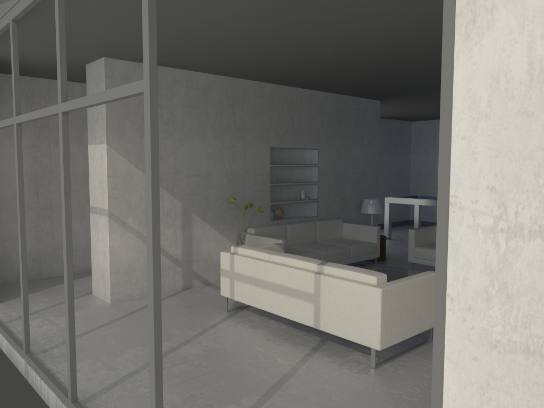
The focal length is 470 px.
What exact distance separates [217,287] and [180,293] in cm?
47

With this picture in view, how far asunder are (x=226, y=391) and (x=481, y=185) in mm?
2524

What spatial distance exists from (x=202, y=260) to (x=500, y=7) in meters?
5.03

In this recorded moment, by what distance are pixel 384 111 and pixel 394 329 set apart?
661cm

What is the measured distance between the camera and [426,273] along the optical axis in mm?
3667

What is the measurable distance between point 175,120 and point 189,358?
2753 mm

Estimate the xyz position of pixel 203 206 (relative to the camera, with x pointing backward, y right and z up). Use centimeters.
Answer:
(-557, -81, -3)

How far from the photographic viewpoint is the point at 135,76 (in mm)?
4909

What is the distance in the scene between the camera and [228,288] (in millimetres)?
4533

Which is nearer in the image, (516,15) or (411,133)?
(516,15)

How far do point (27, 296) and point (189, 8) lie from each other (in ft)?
7.75

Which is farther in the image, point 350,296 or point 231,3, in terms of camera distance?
point 350,296

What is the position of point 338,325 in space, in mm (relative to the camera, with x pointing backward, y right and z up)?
(-3520, 494, -907)

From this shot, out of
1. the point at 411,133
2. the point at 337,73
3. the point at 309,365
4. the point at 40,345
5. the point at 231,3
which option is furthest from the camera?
the point at 411,133

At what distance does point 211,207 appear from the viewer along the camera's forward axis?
5644 mm

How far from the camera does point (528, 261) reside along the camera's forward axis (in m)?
0.83

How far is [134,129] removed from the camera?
4.94 m

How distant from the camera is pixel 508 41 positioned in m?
0.83

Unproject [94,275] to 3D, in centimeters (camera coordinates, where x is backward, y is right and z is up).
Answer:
(-515, -194, -78)

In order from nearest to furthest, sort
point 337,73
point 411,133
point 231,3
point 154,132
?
point 154,132 → point 231,3 → point 337,73 → point 411,133

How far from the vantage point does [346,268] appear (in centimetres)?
357

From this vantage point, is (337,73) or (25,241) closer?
(25,241)

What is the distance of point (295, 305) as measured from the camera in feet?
12.6
